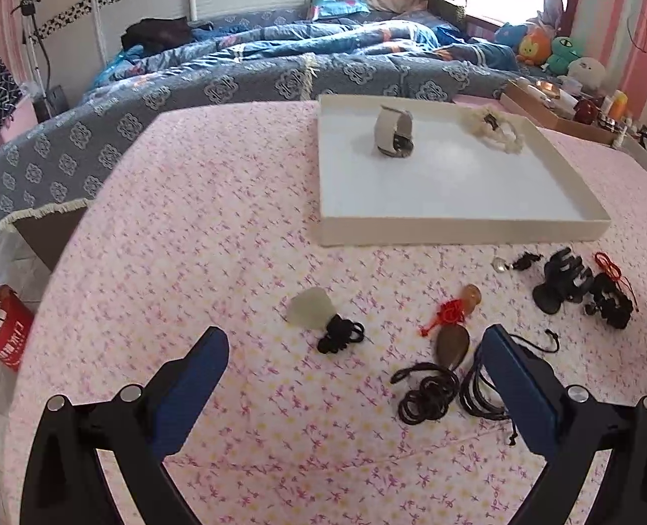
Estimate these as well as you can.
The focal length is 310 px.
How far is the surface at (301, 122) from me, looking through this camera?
Roughly 39.0 cm.
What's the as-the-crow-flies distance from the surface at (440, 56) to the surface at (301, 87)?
Straight line: 53.4 cm.
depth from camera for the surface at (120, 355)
The camera is 19.1 cm from the surface at (120, 355).
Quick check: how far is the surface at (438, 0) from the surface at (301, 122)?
The distance is about 216.4 cm.
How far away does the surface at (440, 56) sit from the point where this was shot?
Depth: 81.7 cm.
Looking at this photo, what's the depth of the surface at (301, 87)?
It's 67.3 cm away.
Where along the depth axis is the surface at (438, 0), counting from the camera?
That's 149.9 cm.
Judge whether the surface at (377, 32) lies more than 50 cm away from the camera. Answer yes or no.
yes
